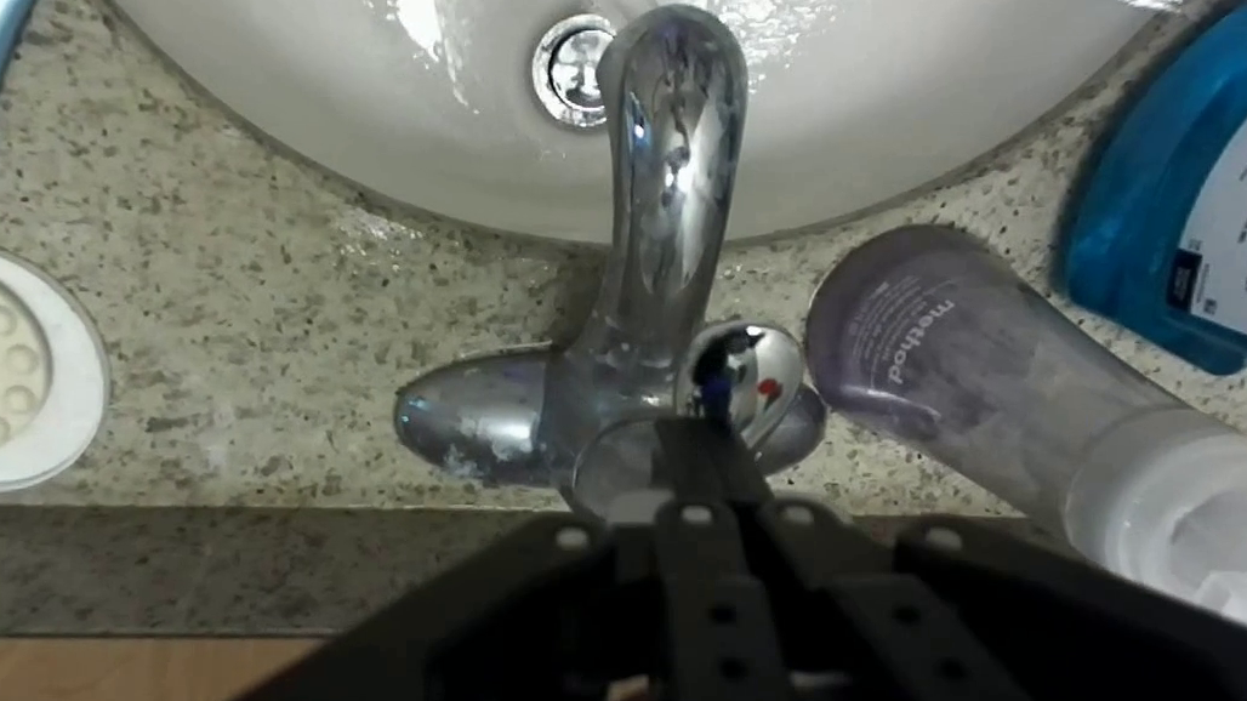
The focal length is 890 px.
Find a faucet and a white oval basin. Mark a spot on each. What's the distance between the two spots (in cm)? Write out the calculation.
Faucet: pixel (504, 416), depth ≈ 30.8 cm
White oval basin: pixel (358, 40), depth ≈ 29.3 cm
Gap in the image plane ≈ 13.3 cm
Depth gap = 30.8 - 29.3 = 1.5 cm
Straight-line distance = sqrt(gap in the image plane^2 + depth gap^2) = sqrt(13.3^2 + 1.5^2) = 13.4 cm
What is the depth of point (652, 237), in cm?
25.0
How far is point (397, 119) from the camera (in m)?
0.301
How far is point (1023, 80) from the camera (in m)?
0.309
